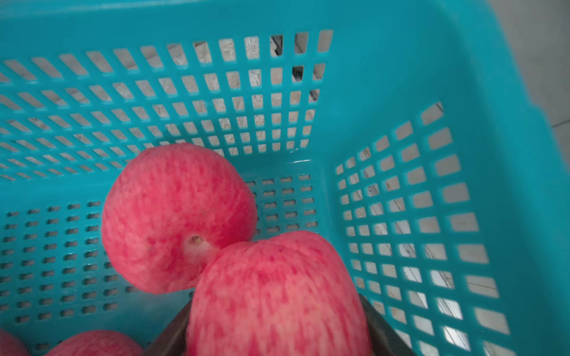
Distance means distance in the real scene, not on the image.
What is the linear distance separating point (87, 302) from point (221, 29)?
19.1 centimetres

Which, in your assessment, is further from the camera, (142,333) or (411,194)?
(142,333)

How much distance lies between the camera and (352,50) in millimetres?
89

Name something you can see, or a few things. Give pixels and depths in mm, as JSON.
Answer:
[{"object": "loose apple", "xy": [172, 215], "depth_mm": 88}, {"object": "blue basket", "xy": [385, 77], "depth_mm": 91}]

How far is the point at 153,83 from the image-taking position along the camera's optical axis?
0.094 metres

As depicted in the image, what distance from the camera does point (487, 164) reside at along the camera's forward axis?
63 millimetres

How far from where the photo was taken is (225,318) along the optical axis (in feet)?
0.199

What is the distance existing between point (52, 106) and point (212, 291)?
4.54 inches

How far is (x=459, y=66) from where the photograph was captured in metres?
0.067

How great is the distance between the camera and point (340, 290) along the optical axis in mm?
68

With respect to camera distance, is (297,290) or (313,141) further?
(313,141)

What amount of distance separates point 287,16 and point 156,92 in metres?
0.069

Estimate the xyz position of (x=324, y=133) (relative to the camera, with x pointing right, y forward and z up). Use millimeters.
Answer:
(33, 142, 35)

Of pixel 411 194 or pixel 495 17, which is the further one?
pixel 411 194

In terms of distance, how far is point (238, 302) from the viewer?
0.204 ft

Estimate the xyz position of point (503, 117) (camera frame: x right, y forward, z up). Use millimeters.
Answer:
(68, 60, 19)

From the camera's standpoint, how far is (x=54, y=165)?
0.445ft

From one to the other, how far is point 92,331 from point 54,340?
5.4cm
